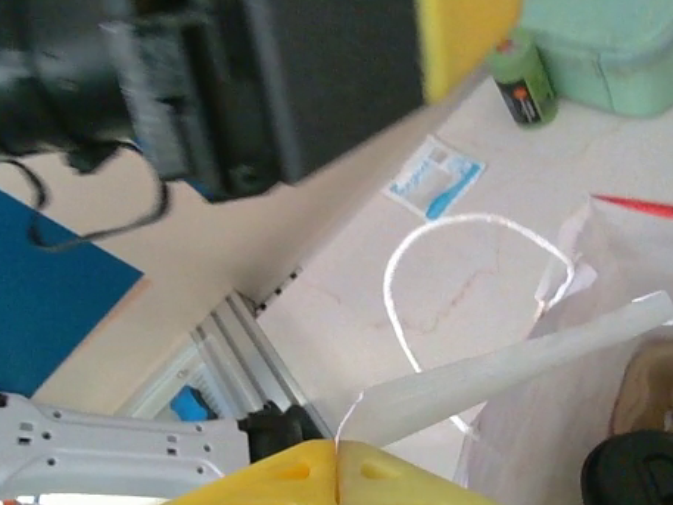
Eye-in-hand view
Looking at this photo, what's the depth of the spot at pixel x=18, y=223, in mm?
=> 607 millimetres
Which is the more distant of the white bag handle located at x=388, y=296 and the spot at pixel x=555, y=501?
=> the white bag handle located at x=388, y=296
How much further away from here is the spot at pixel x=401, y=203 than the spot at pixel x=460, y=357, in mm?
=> 133 millimetres
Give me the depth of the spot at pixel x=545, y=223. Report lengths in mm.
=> 603 millimetres
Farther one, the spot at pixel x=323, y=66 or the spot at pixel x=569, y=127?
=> the spot at pixel x=569, y=127
